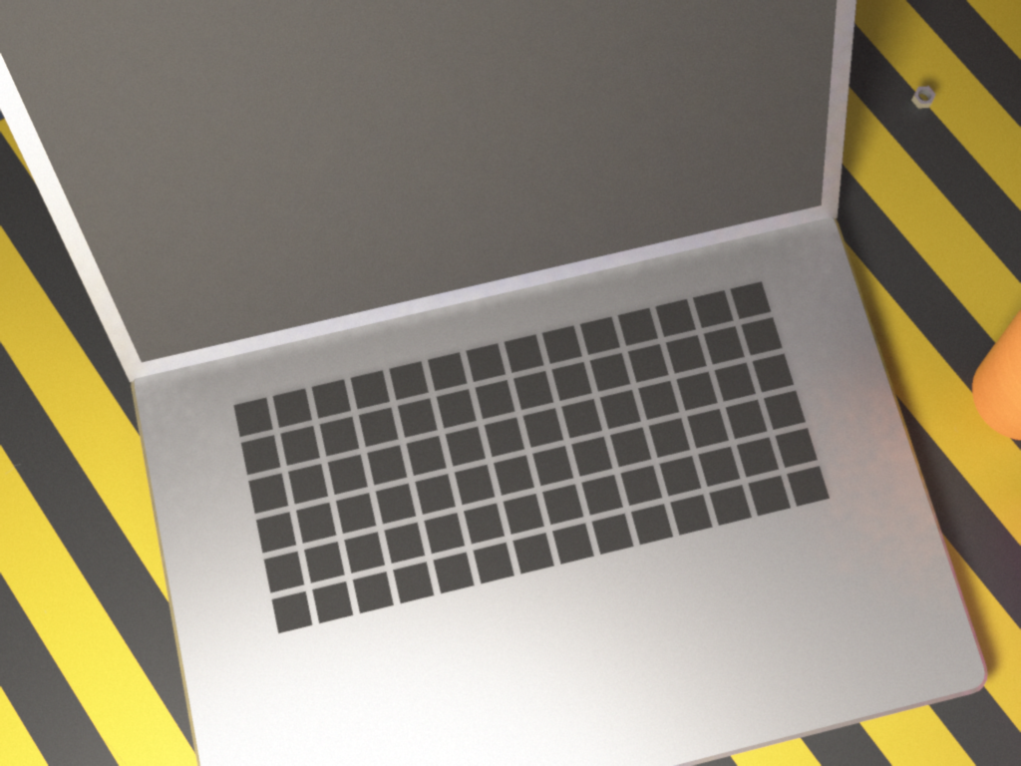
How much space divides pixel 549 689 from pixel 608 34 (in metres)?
0.289

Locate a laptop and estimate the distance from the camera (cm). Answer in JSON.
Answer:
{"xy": [496, 372], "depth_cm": 65.1}

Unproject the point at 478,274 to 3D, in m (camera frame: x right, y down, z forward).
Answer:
(-0.016, -0.052, 0.650)

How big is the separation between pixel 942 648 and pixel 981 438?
107mm

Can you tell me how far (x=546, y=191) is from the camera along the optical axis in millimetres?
622

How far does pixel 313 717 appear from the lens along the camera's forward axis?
608mm

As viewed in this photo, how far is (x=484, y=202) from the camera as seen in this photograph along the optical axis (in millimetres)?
620

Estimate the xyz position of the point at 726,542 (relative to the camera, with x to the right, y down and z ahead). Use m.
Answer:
(0.100, 0.074, 0.630)

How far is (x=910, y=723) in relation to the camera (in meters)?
0.619

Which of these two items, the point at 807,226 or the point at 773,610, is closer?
the point at 773,610

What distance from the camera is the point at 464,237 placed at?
63.2 centimetres

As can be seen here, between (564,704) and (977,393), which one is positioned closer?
(564,704)

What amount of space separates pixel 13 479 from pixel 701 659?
0.337 meters

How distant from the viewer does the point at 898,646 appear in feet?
2.022

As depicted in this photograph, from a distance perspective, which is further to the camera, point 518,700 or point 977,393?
point 977,393

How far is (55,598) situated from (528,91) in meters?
0.321

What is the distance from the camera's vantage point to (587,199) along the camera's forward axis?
632 mm

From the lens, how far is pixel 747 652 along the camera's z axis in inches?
24.24
